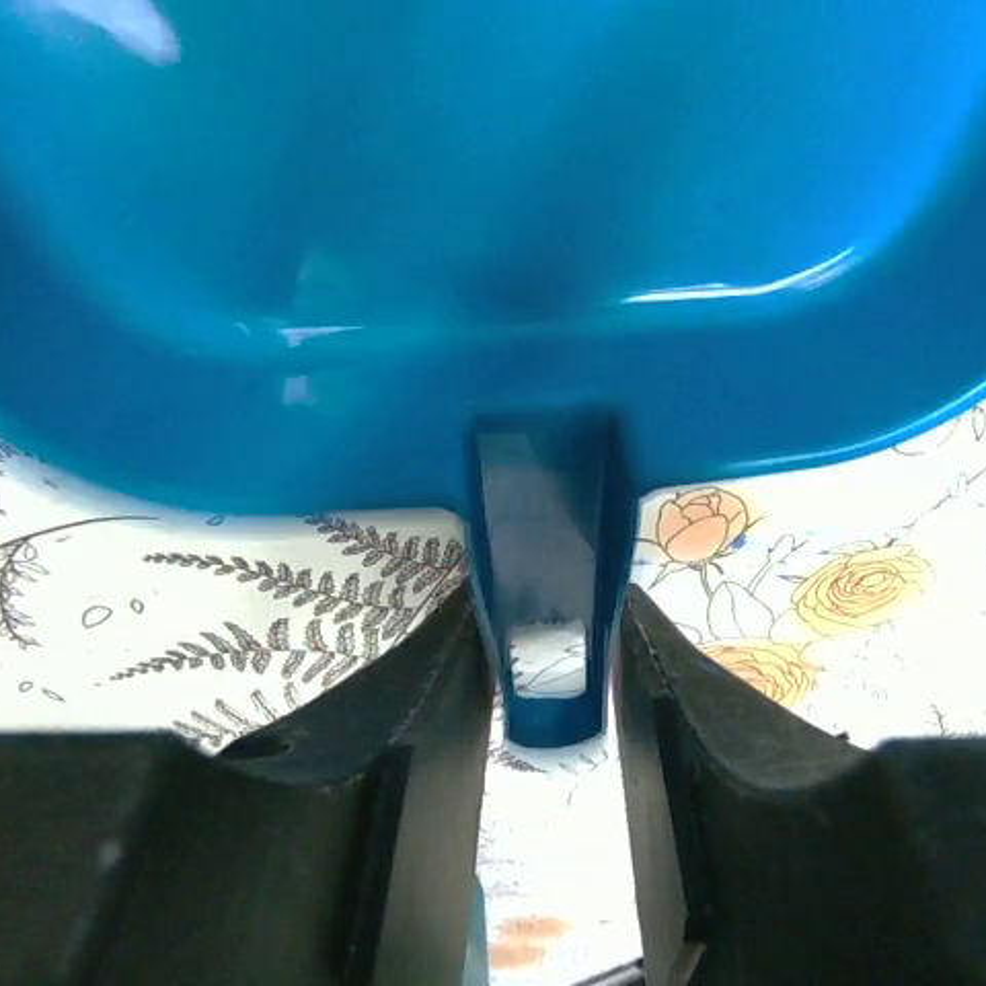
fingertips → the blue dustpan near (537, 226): 3 inches
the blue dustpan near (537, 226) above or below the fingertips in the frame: above
